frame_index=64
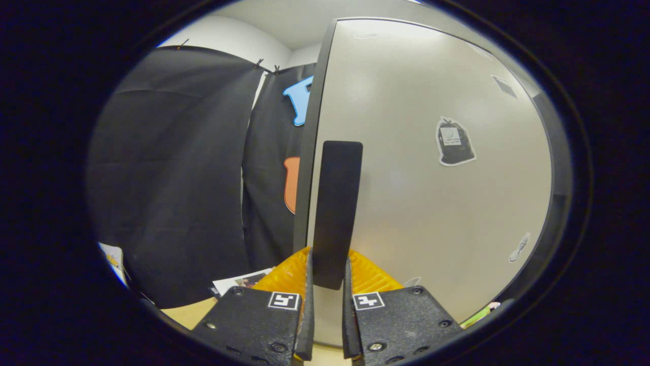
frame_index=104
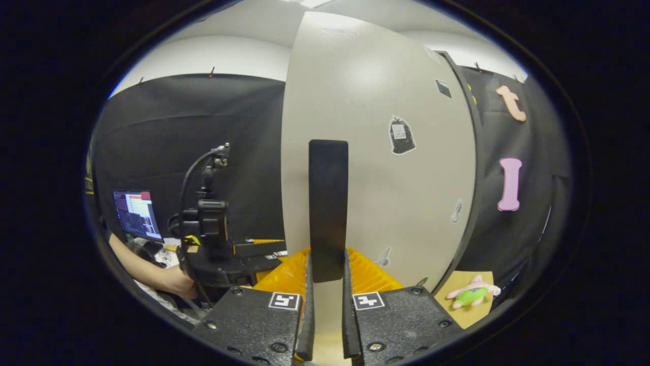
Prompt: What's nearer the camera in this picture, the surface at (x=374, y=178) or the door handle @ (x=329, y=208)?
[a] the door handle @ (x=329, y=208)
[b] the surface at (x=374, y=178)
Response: a

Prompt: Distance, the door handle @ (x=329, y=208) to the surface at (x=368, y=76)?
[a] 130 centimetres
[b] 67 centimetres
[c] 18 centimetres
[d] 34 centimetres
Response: c

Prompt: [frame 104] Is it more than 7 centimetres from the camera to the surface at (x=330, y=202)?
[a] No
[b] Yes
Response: b

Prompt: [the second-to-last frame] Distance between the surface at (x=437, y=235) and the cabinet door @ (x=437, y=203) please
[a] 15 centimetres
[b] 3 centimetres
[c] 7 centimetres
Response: b

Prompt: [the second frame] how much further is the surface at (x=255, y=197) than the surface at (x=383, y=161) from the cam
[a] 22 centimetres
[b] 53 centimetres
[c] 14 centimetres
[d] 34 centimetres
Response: b

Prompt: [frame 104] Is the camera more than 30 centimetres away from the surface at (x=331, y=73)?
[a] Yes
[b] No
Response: b

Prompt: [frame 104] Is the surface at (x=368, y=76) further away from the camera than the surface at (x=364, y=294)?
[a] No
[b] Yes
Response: b

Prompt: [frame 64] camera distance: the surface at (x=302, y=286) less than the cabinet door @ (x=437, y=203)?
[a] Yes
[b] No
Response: a

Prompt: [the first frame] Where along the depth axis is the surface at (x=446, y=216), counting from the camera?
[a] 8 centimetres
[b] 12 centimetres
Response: b

